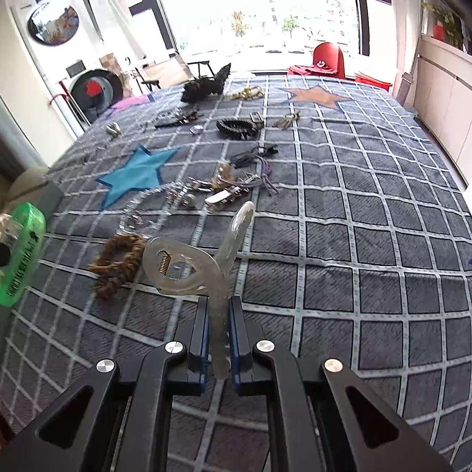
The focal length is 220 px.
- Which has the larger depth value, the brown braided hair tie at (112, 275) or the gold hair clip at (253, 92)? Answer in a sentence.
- It would be the gold hair clip.
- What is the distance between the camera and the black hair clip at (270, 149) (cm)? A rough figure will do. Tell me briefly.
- Roughly 23 cm.
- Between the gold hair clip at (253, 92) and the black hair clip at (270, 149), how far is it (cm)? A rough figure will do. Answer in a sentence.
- They're about 22 cm apart.
